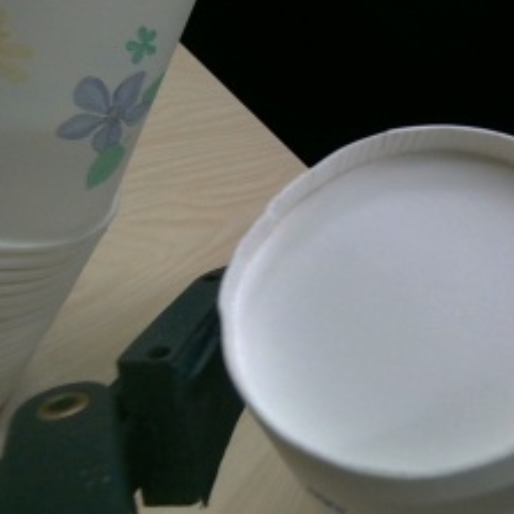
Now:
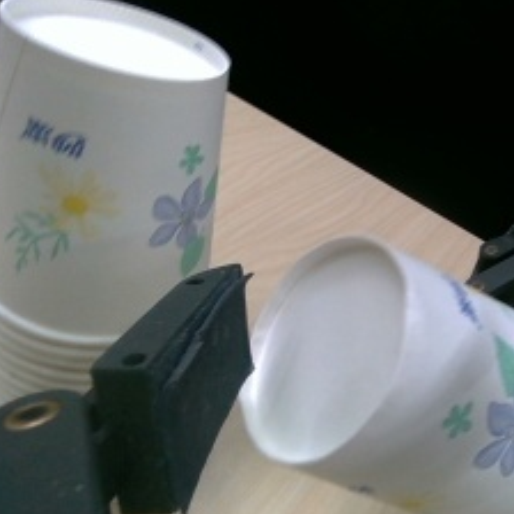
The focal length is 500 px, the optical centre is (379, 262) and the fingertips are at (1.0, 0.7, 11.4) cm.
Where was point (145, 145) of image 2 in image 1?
[88, 3]
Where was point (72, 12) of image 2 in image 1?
out of view
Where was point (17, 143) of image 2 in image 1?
out of view
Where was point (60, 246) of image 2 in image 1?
out of view
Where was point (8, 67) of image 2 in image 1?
out of view
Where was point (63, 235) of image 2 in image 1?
out of view
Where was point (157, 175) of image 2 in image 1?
[93, 48]
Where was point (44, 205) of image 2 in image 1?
out of view
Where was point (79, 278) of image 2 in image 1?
out of view
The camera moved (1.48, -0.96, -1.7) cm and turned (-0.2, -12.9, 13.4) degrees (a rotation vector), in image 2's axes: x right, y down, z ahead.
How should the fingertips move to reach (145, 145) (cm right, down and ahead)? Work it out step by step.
In image 1: (88, 3)
Lens distortion: small
Corrected for the turn = (88, 3) rotated by (0.2, 12.9, -13.4) degrees = (177, 83)
Parallax in y = 83 − 145 = -62 px
Pixels from centre = 83 − 262 = -179 px
Depth = (focal length × move down − pixels from centre × move ahead) ÷ parallax = (500 × (-0.96) − (-179) × (-1.7)) ÷ (-62) = (-480 − 304.3) ÷ (-62) = -784.3 ÷ (-62) = 12.6 cm
Right of the camera = (x − centre x) × depth ÷ focal length = (145 − 379) × 12.6 ÷ 500 = -5.9 cm
Down from the camera = (y − centre y) × depth ÷ focal length = (145 − 262) × 12.6 ÷ 500 = -2.9 cm
Offset = (right, down, depth) − fingertips = (-5.9, -2.9, 12.6) − (1.0, 0.7, 11.4) = (-6.9, -3.6, 1.2) cm
Between the fingers? no
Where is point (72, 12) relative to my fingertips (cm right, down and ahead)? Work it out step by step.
In image 1: out of view, so can't triangulate
Estimated depth ≈ 13.7 cm
Right of the camera = (x − centre x) × depth ÷ focal length = (72 − 379) × 13.7 ÷ 500 = -8.4 cm
Down from the camera = (y − centre y) × depth ÷ focal length = (12 − 262) × 13.7 ÷ 500 = -6.8 cm
Offset = (right, down, depth) − fingertips = (-8.4, -6.8, 13.7) − (1.0, 0.7, 11.4) = (-9.4, -7.5, 2.3) cm
Between the fingers? no
